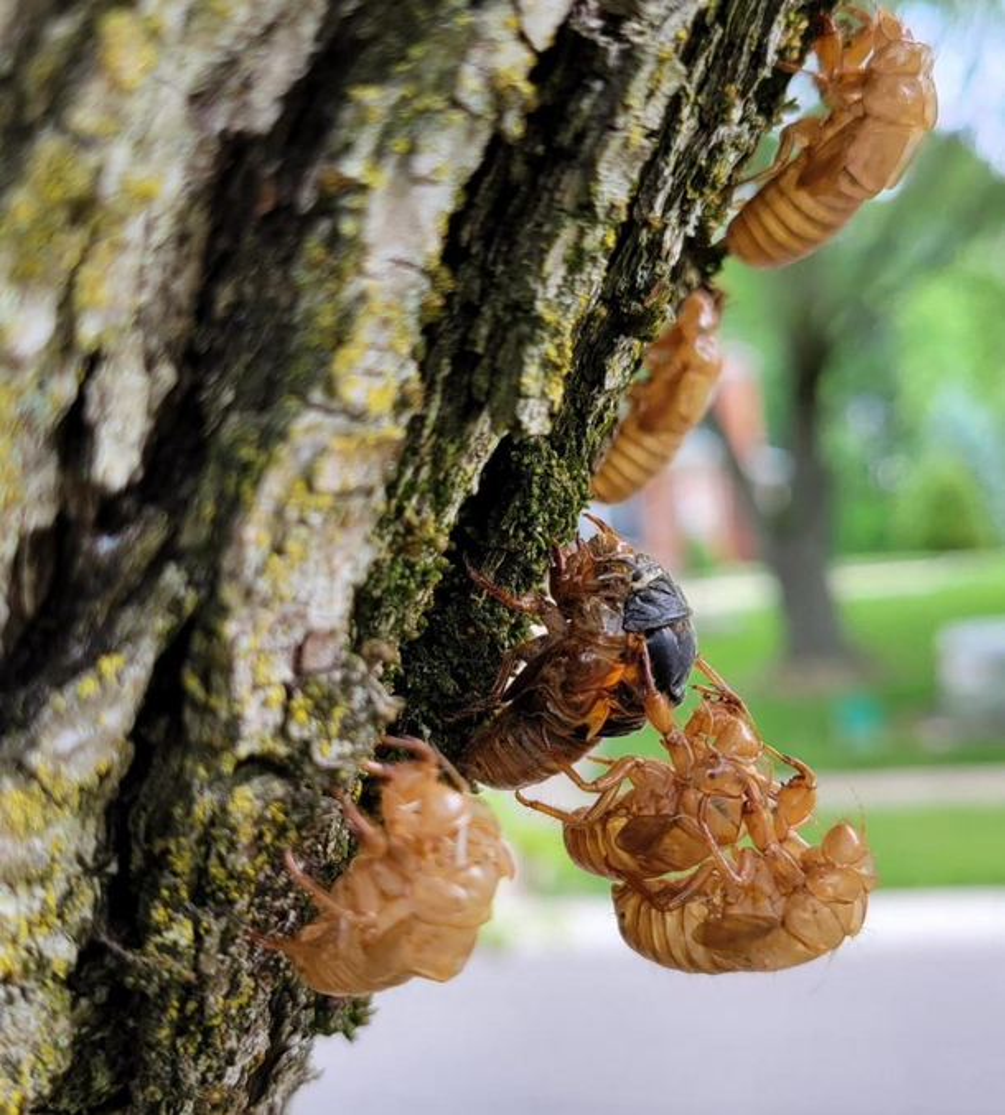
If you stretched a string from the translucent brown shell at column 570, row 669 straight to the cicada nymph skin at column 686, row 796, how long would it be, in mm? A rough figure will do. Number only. 20
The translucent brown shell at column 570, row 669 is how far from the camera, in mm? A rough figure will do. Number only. 165
